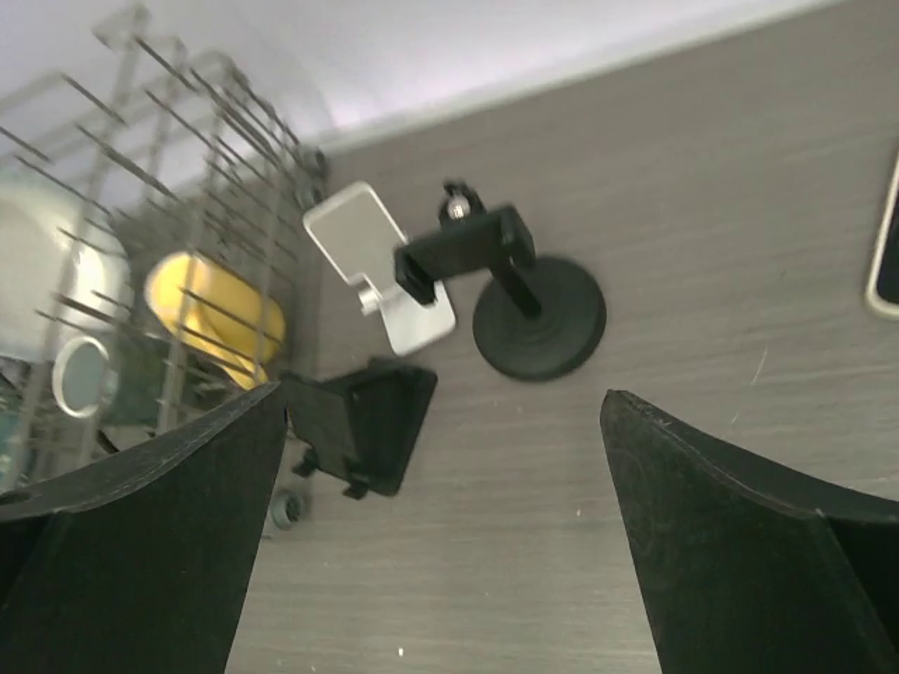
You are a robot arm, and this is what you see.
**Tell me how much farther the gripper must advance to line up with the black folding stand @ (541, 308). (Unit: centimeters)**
Looks like 22.3cm.

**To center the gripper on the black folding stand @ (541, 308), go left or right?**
Right!

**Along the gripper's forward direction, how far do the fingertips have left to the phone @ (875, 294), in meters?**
Around 0.178m to go.

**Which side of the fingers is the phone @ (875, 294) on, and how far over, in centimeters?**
Something like 28.9cm to the right.

